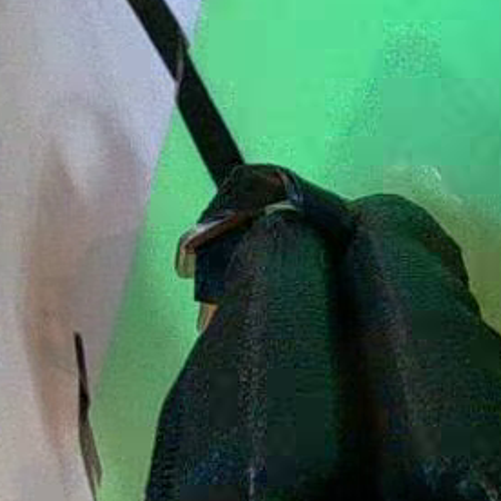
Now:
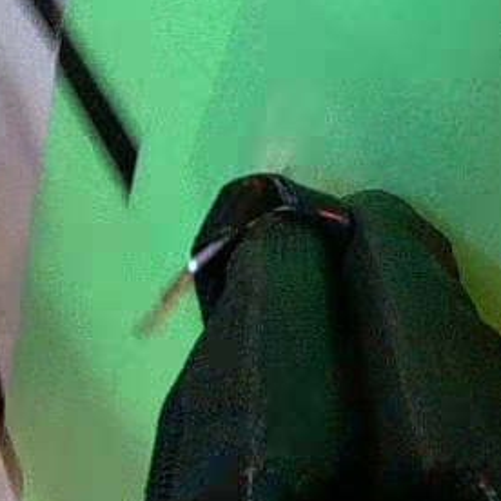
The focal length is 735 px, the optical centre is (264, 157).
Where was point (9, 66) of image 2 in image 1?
[123, 88]
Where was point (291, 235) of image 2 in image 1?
on the gripper
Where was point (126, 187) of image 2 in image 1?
hidden
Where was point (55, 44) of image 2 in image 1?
[176, 69]
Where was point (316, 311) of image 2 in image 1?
on the gripper
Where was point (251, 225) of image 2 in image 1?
on the gripper
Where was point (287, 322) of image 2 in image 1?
on the gripper
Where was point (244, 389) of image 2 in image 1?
on the gripper
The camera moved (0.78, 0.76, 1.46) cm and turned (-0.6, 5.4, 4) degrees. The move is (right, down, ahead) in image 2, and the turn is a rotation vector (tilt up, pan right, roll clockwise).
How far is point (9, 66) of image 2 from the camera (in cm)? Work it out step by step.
Match in image 1: (123, 88)
Lens distortion: small
Without the rotation = (123, 88) rotated by (0.6, -5.4, -4) degrees = (45, 91)
Shift in x = 45 - 9 = 36 px
Pixels from centre = 45 - 264 = -219 px
Depth = (focal length · move right - pixels from centre · move ahead) / shift = (735 · 0.78 - (-219) · 1.46) / 36 = (573.3 - (-319.74)) / 36 = 893.04 / 36 = 24.8 cm
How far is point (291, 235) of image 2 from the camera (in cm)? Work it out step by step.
Match in image 1: it moves with the camera, so can't triangulate
Depth ≈ 8.6 cm
